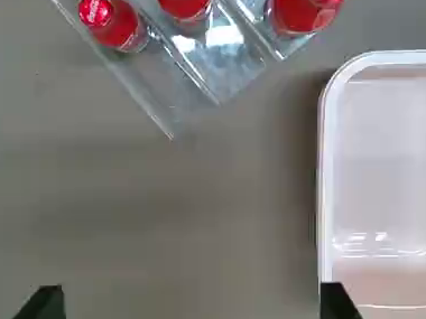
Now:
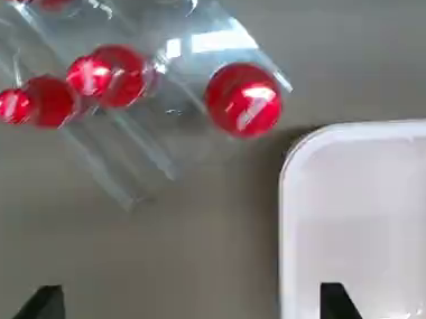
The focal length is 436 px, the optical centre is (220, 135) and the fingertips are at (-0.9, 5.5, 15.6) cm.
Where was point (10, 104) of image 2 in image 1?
[93, 9]
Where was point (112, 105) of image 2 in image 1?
[176, 19]
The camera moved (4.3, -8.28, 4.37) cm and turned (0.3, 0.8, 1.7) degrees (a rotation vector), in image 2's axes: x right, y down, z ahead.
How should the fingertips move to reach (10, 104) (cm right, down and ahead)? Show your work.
Match in image 1: (93, 9)
Lens distortion: small
Corrected for the turn = (93, 9) rotated by (-0.3, -0.8, -1.7) degrees = (83, 15)
Parallax in y = 15 - 104 = -89 px
Pixels from centre = 15 - 135 = -120 px
Depth = (focal length * move down - pixels from centre * move ahead) / parallax = (436 * (-8.28) - (-120) * 4.37) / (-89) = (-3610.08 - (-524.4)) / (-89) = -3085.68 / (-89) = 34.7 cm
Right of the camera = (x - centre x) * depth / focal length = (10 - 220) * 34.7 / 436 = -16.7 cm
Down from the camera = (y - centre y) * depth / focal length = (104 - 135) * 34.7 / 436 = -2.5 cm
Offset = (right, down, depth) - fingertips = (-16.7, -2.5, 34.7) - (-0.9, 5.5, 15.6) = (-15.8, -8.0, 19.1) cm
Between the fingers? no
